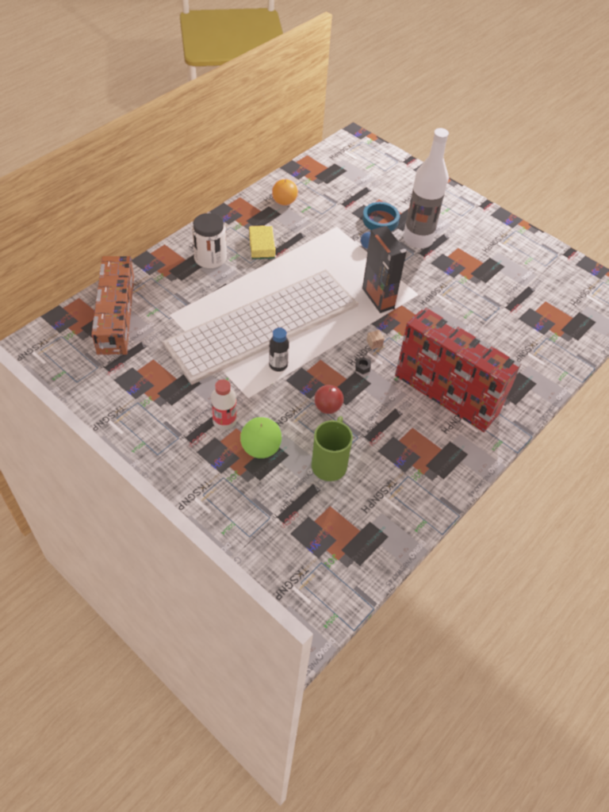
Q: Looking at this photo, is the bottle seen at <278, 350> or the spot at <457, 165> farther from where the picture was taken?
A: In terms of distance to the camera, between the bottle seen at <278, 350> and the spot at <457, 165> the larger belongs to the spot at <457, 165>.
Q: camera to the spot at <221, 388> distance pls
A: The distance between the lens and the spot at <221, 388> is 1.49 metres.
Q: Find the depth of the block seen at <375, 339>.
A: Relative to the camera, the block seen at <375, 339> sits at a depth of 1.69 metres.
Q: Please determine how far apart the bottle seen at <278, 350> and the block seen at <375, 339> are.
A: The direct distance between the bottle seen at <278, 350> and the block seen at <375, 339> works out to 0.23 metres.
